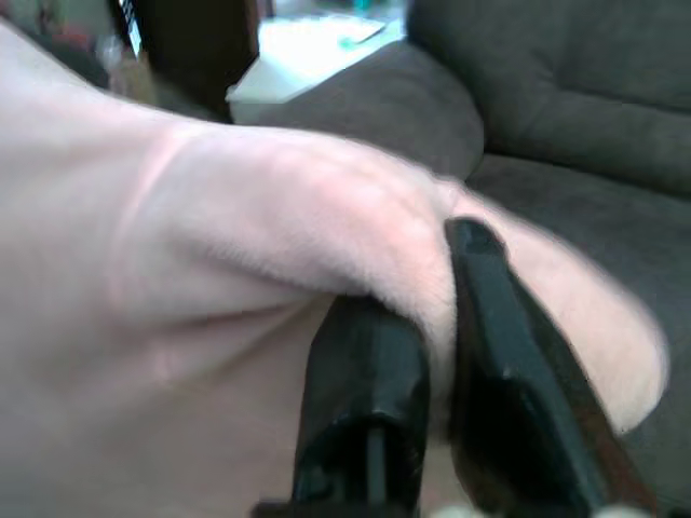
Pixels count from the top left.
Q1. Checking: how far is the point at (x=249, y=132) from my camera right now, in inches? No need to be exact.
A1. 3 in

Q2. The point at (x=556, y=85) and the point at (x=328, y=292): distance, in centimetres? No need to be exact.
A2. 83 cm

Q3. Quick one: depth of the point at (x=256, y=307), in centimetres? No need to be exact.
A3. 7 cm

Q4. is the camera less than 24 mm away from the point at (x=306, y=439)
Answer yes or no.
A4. no

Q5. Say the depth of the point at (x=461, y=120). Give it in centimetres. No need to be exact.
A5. 76 cm

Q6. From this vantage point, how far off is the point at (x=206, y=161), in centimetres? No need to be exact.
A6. 8 cm

